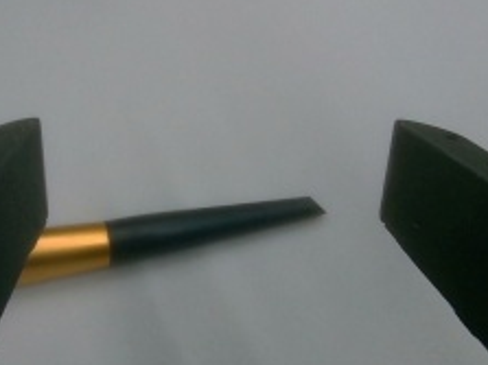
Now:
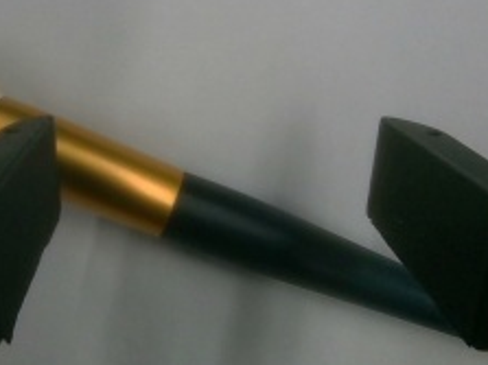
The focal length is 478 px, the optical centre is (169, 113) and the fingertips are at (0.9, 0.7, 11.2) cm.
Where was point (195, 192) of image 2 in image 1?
[132, 224]
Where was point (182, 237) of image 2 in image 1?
[135, 254]
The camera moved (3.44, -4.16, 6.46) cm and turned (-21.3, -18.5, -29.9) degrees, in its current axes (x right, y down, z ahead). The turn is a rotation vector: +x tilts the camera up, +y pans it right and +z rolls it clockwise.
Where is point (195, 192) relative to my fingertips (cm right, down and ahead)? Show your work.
In image 1: (132, 224)
Lens distortion: small
Corrected for the turn = (132, 224) rotated by (21.3, 18.5, 29.9) degrees = (278, 58)
Shift in y = 58 − 192 = -134 px
Pixels from centre = 58 − 113 = -55 px
Depth = (focal length × move down − pixels from centre × move ahead) ÷ shift = (478 × (-4.16) − (-55) × 6.46) ÷ (-134) = (-1988.48 − (-355.3)) ÷ (-134) = -1633.18 ÷ (-134) = 12.2 cm
Right of the camera = (x − centre x) × depth ÷ focal length = (195 − 169) × 12.2 ÷ 478 = 0.7 cm
Down from the camera = (y − centre y) × depth ÷ focal length = (192 − 113) × 12.2 ÷ 478 = 2.0 cm
Offset = (right, down, depth) − fingertips = (0.7, 2.0, 12.2) − (0.9, 0.7, 11.2) = (-0.2, 1.3, 1.0) cm
Between the fingers? maybe
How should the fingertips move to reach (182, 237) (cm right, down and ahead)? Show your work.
In image 1: (135, 254)
Lens distortion: small
Corrected for the turn = (135, 254) rotated by (21.3, 18.5, 29.9) degrees = (265, 84)
Shift in y = 84 − 237 = -153 px
Pixels from centre = 84 − 113 = -29 px
Depth = (focal length × move down − pixels from centre × move ahead) ÷ shift = (478 × (-4.16) − (-29) × 6.46) ÷ (-153) = (-1988.48 − (-187.34)) ÷ (-153) = -1801.14 ÷ (-153) = 11.8 cm
Right of the camera = (x − centre x) × depth ÷ focal length = (182 − 169) × 11.8 ÷ 478 = 0.3 cm
Down from the camera = (y − centre y) × depth ÷ focal length = (237 − 113) × 11.8 ÷ 478 = 3.1 cm
Offset = (right, down, depth) − fingertips = (0.3, 3.1, 11.8) − (0.9, 0.7, 11.2) = (-0.6, 2.4, 0.6) cm
Between the fingers? no
